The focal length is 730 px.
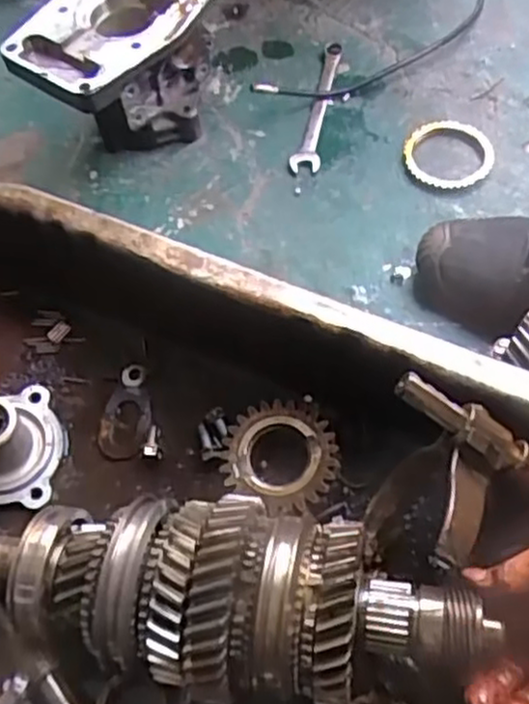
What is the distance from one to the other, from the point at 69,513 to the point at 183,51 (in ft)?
1.222

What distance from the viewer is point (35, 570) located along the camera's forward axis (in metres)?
0.422

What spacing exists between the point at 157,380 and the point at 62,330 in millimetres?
88

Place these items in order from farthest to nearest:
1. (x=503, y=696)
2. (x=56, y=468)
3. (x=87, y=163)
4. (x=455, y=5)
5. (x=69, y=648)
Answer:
1. (x=455, y=5)
2. (x=87, y=163)
3. (x=56, y=468)
4. (x=69, y=648)
5. (x=503, y=696)

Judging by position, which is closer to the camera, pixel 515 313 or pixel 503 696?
pixel 503 696

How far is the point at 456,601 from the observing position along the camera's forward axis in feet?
1.290

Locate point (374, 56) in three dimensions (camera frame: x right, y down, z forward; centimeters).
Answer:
(10.7, -29.1, 68.9)

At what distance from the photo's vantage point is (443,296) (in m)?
0.550

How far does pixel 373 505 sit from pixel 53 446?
22.0 centimetres

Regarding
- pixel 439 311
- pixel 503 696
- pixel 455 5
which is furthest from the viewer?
pixel 455 5

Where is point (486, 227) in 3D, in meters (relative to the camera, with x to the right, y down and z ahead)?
(0.171, -0.096, 0.547)

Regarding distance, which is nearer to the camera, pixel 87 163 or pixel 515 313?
pixel 515 313

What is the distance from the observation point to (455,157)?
2.061ft

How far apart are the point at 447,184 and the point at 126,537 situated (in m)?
0.395

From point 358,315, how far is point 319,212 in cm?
19.9

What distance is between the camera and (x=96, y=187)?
63.5 centimetres

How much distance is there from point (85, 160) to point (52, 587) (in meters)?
0.381

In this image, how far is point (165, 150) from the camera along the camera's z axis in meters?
0.644

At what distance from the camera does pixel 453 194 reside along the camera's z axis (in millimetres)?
603

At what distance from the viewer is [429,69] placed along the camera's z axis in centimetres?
68.0

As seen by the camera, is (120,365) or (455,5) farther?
(455,5)

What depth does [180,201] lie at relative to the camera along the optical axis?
0.622 metres

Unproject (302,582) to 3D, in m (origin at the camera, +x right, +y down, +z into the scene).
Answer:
(0.020, 0.117, 0.381)
